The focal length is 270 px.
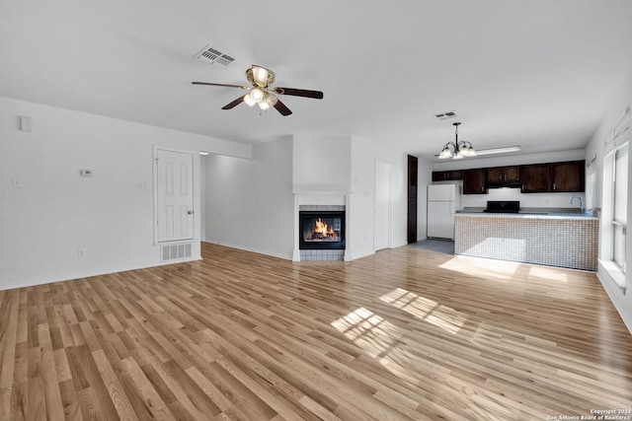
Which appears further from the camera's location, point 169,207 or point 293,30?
point 169,207

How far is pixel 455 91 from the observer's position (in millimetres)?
3271

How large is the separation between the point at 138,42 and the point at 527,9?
3.08m

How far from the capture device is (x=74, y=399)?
166 cm

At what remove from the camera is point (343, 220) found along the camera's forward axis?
18.5 ft

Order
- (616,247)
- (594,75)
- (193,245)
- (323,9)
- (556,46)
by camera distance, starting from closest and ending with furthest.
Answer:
1. (323,9)
2. (556,46)
3. (594,75)
4. (616,247)
5. (193,245)

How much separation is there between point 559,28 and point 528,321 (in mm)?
2660

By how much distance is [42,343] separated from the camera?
2.31 m

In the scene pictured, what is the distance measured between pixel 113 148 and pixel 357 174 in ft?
14.9

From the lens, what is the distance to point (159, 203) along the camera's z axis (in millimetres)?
5121

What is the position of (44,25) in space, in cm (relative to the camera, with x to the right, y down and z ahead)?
(-217, -149, 214)

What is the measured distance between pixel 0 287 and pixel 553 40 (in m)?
6.88

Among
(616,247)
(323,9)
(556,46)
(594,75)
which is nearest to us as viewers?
(323,9)

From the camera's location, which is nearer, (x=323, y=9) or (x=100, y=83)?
(x=323, y=9)

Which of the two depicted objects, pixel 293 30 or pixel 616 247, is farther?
pixel 616 247

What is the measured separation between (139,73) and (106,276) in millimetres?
3281

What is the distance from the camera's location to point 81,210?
427cm

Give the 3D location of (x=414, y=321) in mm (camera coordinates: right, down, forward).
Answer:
(1005, 1141, 2736)

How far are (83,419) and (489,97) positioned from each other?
4835 millimetres

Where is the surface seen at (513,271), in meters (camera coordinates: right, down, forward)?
(3.48, 1.08, 4.71)

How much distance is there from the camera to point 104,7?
6.31ft

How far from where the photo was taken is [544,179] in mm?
6977

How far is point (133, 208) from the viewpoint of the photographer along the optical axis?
481cm
